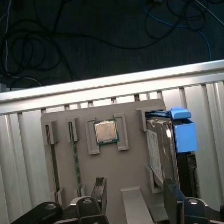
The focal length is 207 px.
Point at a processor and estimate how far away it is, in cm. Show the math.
Pixel: (106, 131)
Endpoints: (104, 120), (108, 143)
Apparent span = sqrt((108 - 104)^2 + (143 - 120)^2) = 23 px
True span ≈ 3.7 cm
Depth = focal length * true span / apparent span = 207 * 3.7 / 23 = 33.3 cm
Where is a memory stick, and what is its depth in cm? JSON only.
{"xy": [76, 163], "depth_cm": 32.0}
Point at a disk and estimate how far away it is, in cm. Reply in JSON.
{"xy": [162, 147], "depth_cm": 22.6}
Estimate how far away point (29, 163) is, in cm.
34.0
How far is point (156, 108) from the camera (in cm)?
33.3
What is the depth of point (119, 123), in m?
0.333
